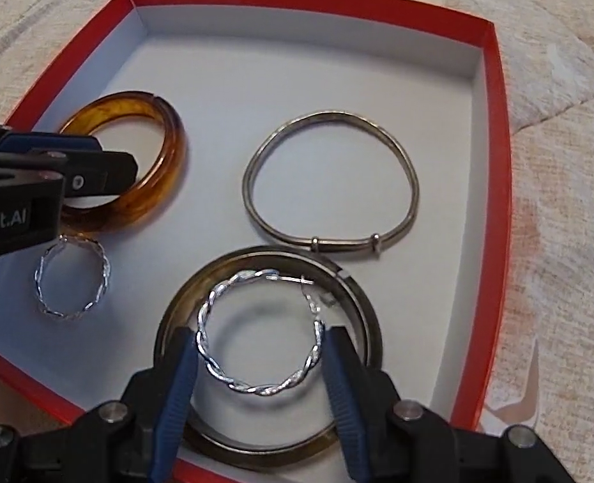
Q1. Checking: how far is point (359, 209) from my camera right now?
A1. 149 millimeters

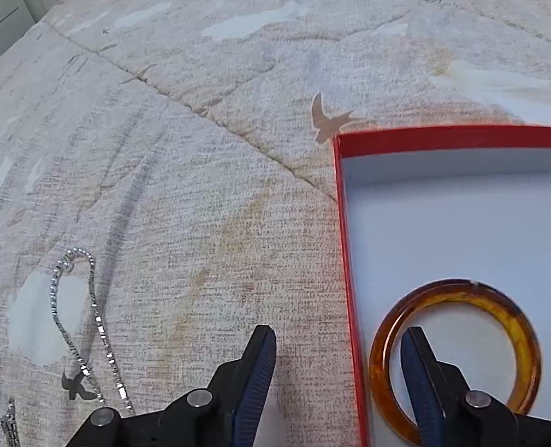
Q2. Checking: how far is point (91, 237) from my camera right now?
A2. 199 millimeters

